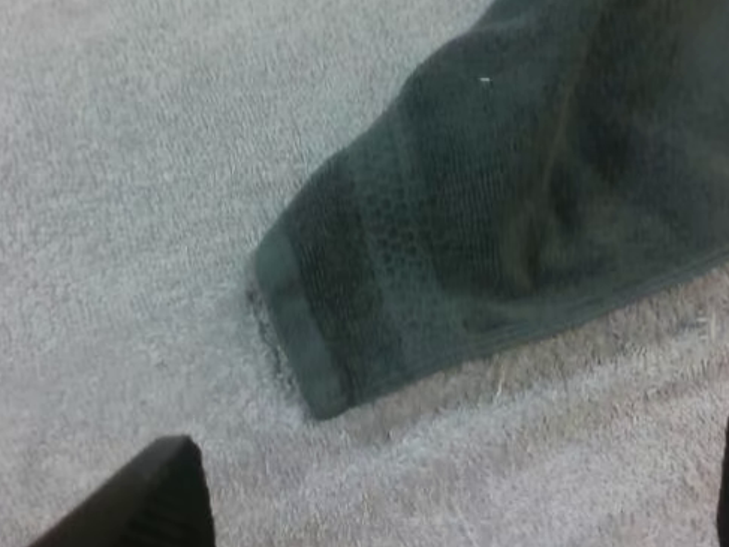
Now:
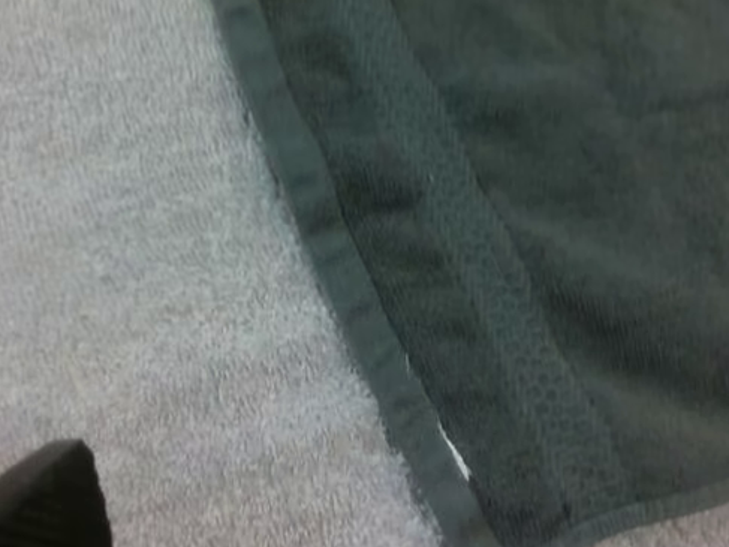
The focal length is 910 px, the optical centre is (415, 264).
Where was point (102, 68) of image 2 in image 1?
[151, 171]
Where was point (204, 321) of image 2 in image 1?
[250, 398]
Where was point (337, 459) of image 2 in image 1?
[379, 522]
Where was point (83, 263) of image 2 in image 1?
[140, 352]
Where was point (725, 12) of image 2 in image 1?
out of view
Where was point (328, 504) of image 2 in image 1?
out of view
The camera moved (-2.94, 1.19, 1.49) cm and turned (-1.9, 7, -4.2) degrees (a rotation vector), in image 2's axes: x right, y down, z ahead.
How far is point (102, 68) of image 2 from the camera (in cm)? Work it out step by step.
Same point in image 1: (151, 171)
Lens distortion: small
Corrected for the turn = (151, 171) rotated by (1.9, -7, 4.2) degrees = (33, 111)
Parallax in x = 33 - 102 = -69 px
Pixels from centre = 33 - 415 = -382 px
Depth = (focal length · move right - pixels from centre · move ahead) / parallax = (910 · (-2.94) - (-382) · 1.49) / (-69) = (-2675.4 - (-569.18)) / (-69) = -2106.22 / (-69) = 30.5 cm
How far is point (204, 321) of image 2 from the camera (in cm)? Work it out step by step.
Same point in image 1: (250, 398)
Lens distortion: small
Corrected for the turn = (250, 398) rotated by (1.9, -7, 4.2) degrees = (124, 354)
Parallax in x = 124 - 204 = -80 px
Pixels from centre = 124 - 415 = -291 px
Depth = (focal length · move right - pixels from centre · move ahead) / parallax = (910 · (-2.94) - (-291) · 1.49) / (-80) = (-2675.4 - (-433.59)) / (-80) = -2241.81 / (-80) = 28.0 cm
